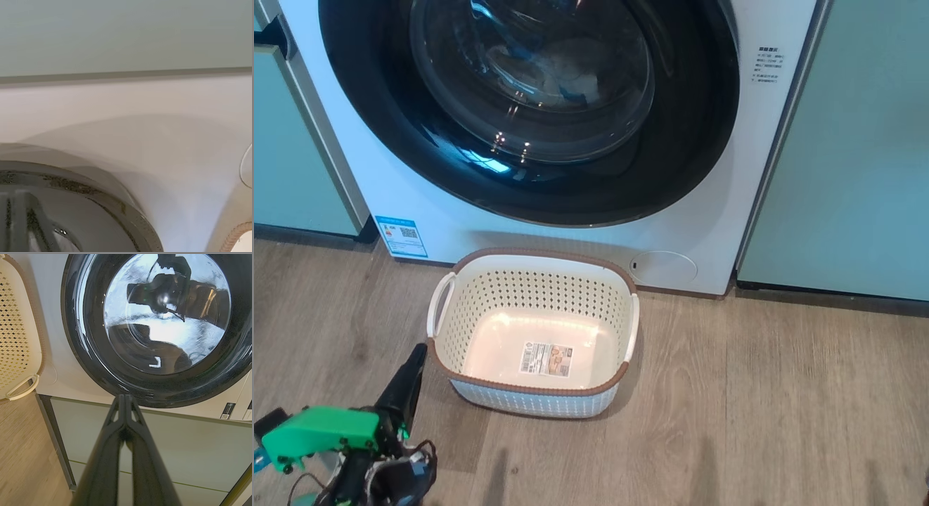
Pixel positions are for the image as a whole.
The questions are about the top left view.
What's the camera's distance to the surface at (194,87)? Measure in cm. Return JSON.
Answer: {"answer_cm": 47.9}
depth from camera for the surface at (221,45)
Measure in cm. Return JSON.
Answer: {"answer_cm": 46.5}
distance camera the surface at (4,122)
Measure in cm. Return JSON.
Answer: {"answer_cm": 41.9}
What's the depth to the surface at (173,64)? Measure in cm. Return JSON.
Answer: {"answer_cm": 45.5}
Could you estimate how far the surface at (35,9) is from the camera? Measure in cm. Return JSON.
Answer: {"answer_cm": 37.6}
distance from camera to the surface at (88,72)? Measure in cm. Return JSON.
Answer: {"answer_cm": 42.4}
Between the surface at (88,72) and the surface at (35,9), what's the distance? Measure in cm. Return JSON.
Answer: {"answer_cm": 8.3}
